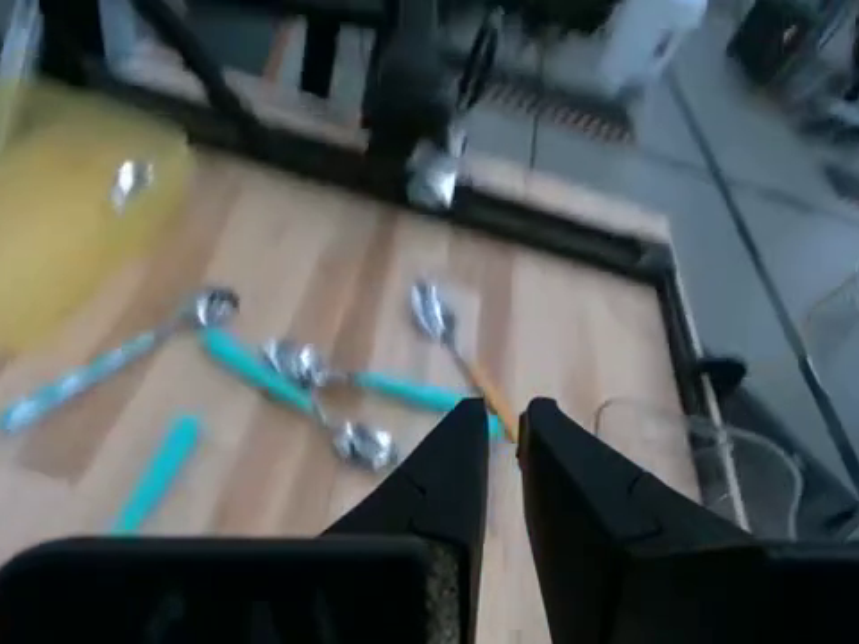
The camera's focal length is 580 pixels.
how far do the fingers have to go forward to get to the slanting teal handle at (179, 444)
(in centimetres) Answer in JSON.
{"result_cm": 27}
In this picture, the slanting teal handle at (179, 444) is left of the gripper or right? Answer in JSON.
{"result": "left"}
